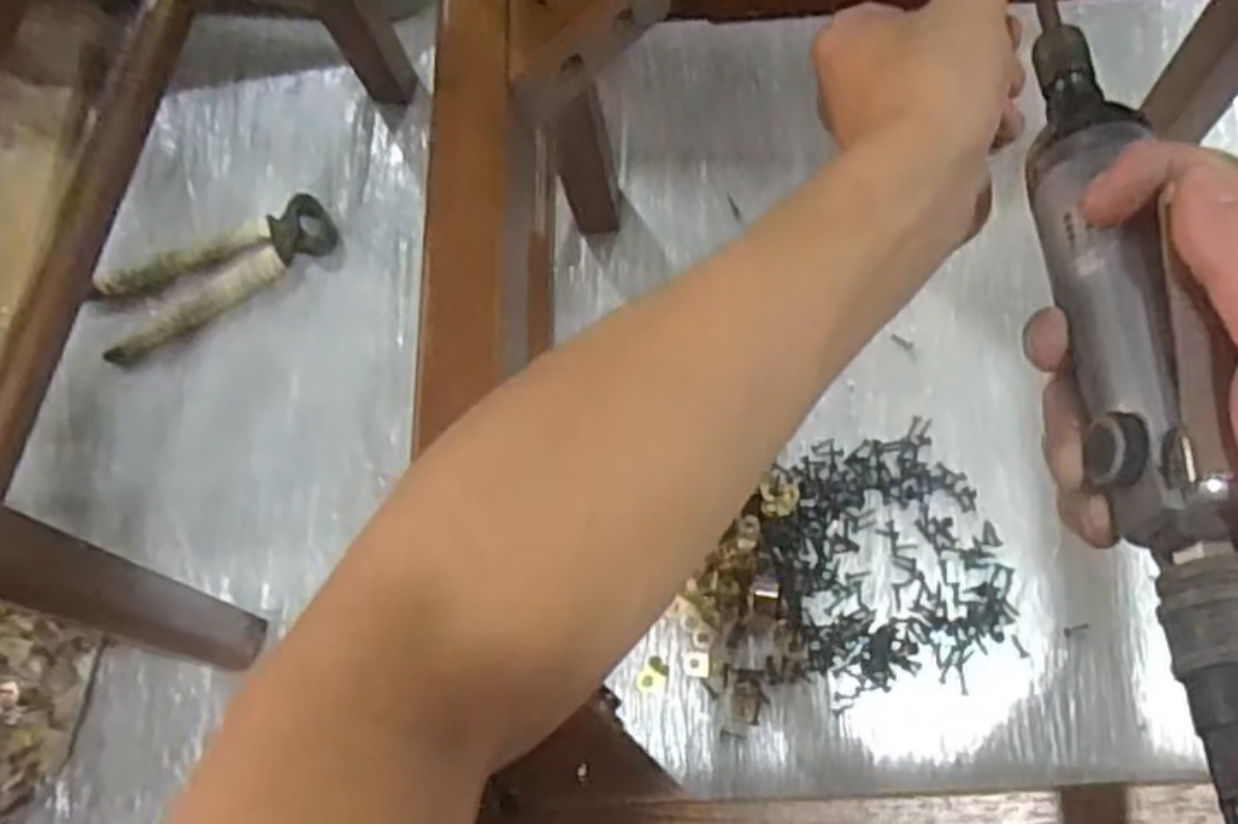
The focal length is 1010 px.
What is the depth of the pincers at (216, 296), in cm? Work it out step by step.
Opposite edges: (104, 350), (340, 232)
Actual size ≈ 20.8 cm
Size in the image = √((340 − 104)² + (350 − 232)²) = 264 px
Distance = focal length × actual size / size in the image = 1010 × 20.8 / 264 = 79.6 cm
